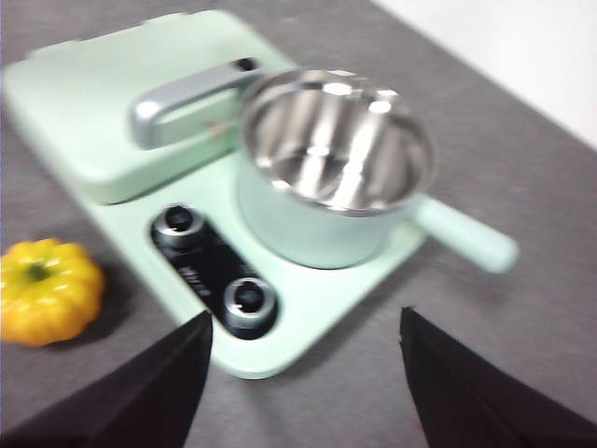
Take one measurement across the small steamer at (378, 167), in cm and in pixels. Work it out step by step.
True size: about 14.3 cm
Edges: (376, 254), (380, 88)
Apparent size = sqrt((380 - 376)^2 + (254 - 88)^2) = 166 px
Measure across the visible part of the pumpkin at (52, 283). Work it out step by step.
True size: about 7.9 cm
Edges: (52, 238), (52, 343)
Apparent size = 343 - 238 = 105 px
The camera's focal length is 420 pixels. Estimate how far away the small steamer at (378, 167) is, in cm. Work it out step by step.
Depth = focal length * true size / apparent size = 420 * 14.3 / 166 = 36.2 cm
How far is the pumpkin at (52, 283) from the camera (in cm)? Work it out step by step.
Depth = focal length * true size / apparent size = 420 * 7.9 / 105 = 31.6 cm
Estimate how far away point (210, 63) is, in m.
0.43
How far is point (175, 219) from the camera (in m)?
0.33
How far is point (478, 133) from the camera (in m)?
0.60
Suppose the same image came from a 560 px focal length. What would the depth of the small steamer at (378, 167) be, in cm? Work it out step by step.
Depth = focal length * true size / apparent size = 560 * 14.3 / 166 = 48.2 cm
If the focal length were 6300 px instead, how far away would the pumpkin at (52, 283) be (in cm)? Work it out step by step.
Depth = focal length * true size / apparent size = 6300 * 7.9 / 105 = 474.0 cm
